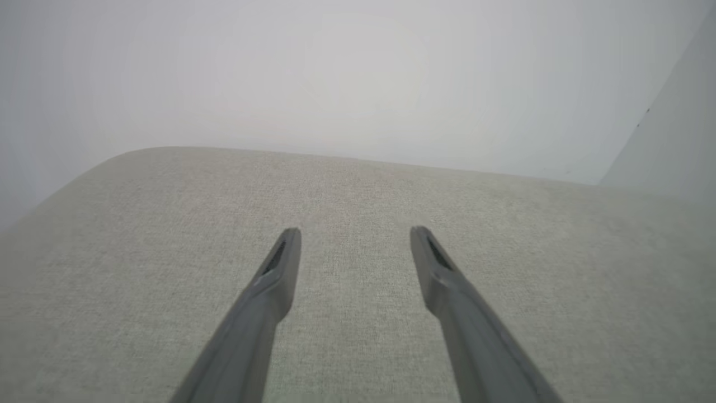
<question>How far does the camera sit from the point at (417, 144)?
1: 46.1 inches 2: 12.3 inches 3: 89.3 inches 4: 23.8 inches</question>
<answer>4: 23.8 inches</answer>
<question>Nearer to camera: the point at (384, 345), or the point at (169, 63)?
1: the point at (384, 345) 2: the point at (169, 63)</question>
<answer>1: the point at (384, 345)</answer>
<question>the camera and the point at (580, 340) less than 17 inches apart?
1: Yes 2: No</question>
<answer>1: Yes</answer>
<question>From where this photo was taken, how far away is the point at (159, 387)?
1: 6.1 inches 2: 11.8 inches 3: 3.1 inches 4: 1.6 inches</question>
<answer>1: 6.1 inches</answer>
